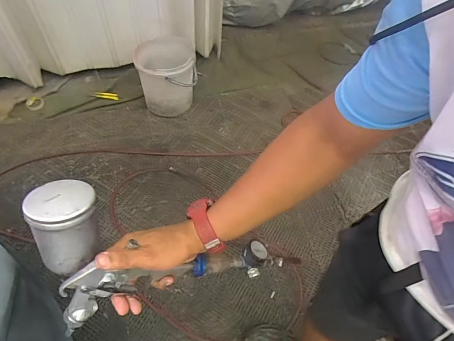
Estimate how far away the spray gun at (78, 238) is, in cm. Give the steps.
Edges: (65, 328), (282, 260)
True size ≈ 33.1 cm
Apparent size = √((282 - 65)² + (328 - 260)²) = 227 px
Focal length ≈ 320 px
Distance from the camera = focal length · true size / apparent size = 320 · 33.1 / 227 = 46.7 cm
